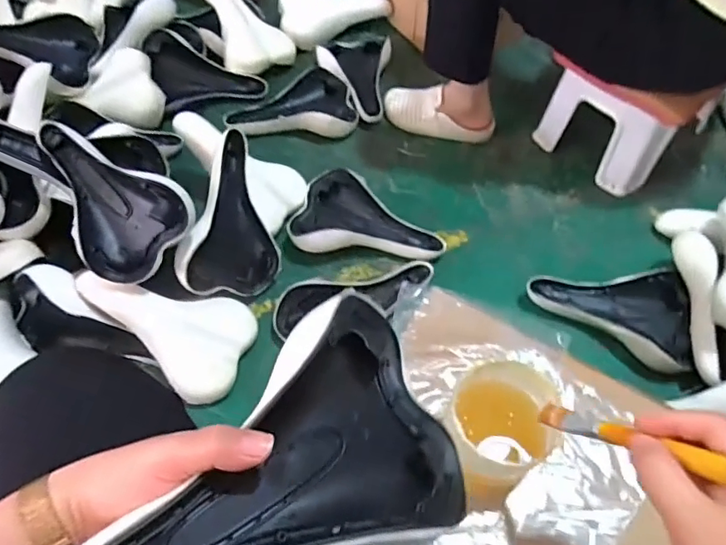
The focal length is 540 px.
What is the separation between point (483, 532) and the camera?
48.9 cm

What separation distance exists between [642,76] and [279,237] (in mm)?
633

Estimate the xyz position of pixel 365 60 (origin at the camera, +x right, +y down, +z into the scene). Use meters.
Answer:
(0.004, -0.450, 1.142)

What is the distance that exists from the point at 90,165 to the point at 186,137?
0.191m

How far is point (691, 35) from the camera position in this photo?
754 mm

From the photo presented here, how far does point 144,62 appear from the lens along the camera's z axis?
1040mm

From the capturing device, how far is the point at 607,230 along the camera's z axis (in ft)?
3.135

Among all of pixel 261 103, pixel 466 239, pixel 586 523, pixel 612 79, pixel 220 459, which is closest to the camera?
pixel 220 459

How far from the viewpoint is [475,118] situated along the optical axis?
1.033m

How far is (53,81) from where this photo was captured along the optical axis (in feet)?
3.298

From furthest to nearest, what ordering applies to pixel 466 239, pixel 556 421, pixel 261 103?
pixel 261 103, pixel 466 239, pixel 556 421

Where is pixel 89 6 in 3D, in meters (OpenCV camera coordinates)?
(-0.584, -0.568, 1.149)

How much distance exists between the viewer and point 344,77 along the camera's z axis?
1.111 metres

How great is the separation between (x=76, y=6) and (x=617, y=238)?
1177 mm

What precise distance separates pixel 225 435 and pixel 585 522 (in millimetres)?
371

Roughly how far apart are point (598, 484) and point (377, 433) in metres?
0.265

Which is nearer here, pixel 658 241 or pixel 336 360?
pixel 336 360

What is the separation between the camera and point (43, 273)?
0.744m

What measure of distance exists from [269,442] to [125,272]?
0.541 meters

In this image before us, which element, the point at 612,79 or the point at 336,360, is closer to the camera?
the point at 336,360

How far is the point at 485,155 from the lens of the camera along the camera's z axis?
105.0cm

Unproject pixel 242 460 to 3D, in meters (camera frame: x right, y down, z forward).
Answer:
(-0.063, 0.098, 0.279)

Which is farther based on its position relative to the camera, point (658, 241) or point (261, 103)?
point (261, 103)
